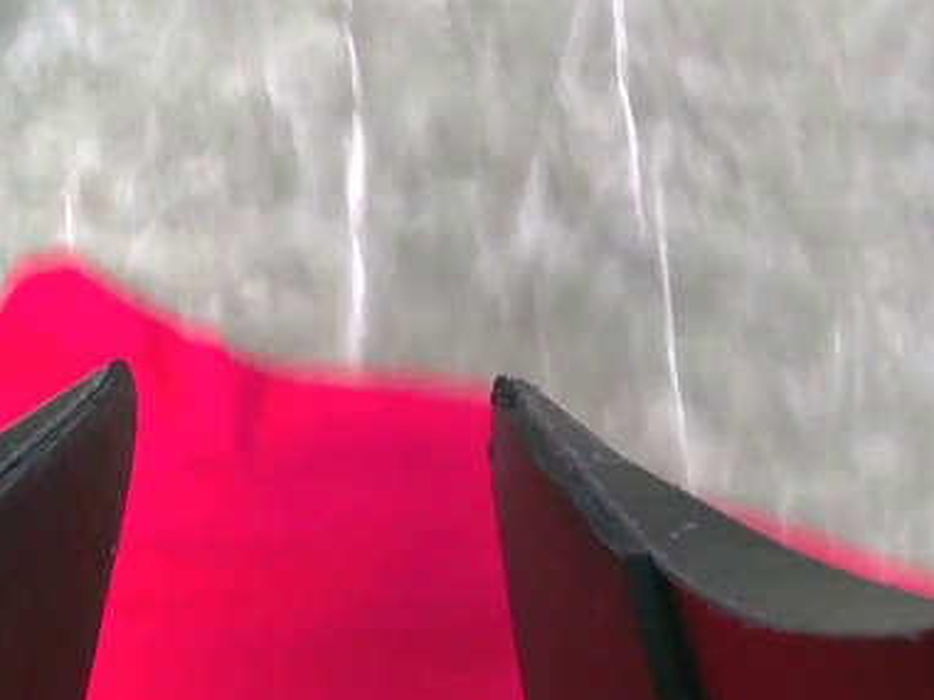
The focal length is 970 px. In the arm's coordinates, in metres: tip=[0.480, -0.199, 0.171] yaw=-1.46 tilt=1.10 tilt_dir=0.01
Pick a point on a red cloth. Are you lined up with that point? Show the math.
Red cloth: pixel (306, 698)
Spot straight below the gripper: (234, 439)
Offset right in the image ≈ 0.025 m
Offset up in the image ≈ -0.076 m
Image right, in the arm's axes = (cos(yaw), sin(yaw)) = (cos(-1.46), sin(-1.46)) = (0.111, -0.994)
Image up, in the arm's axes = (-sin(yaw), cos(yaw)) = (0.994, 0.111)
Move = offset right * image right + offset up * image up = 0.025 * (0.111, -0.994) + (-0.076) * (0.994, 0.111) = (-0.073, -0.033) m
New position = tip + move = (0.480, -0.199) + (-0.073, -0.033) = (0.407, -0.232) m
Length of the move = sqrt((-0.073)^2 + (-0.033)^2) = 0.080 m
Lined up (within 0.02 m)? 0.080 >= 0.02, so no
